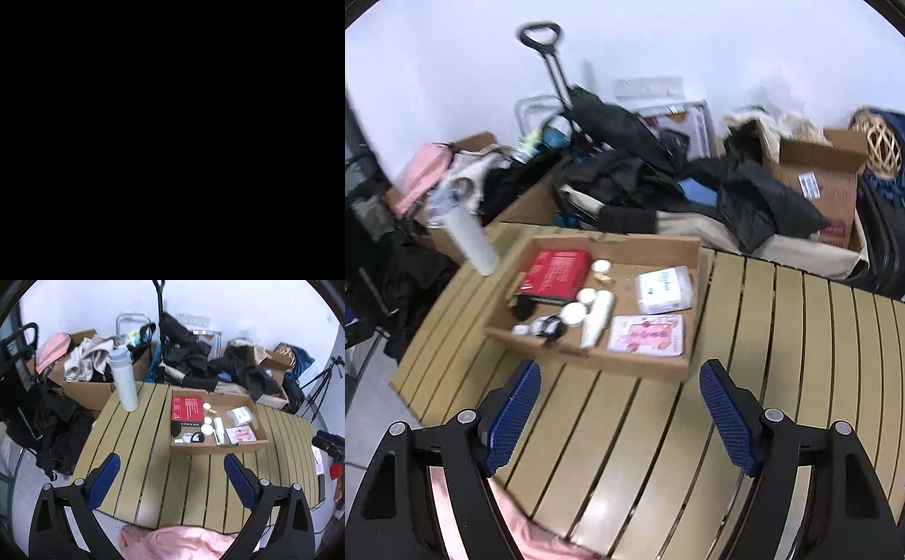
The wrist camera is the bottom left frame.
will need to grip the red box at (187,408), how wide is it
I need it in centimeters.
10.8 centimetres
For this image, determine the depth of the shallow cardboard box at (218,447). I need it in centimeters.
34.1 centimetres
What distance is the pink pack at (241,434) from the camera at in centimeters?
40.2 centimetres
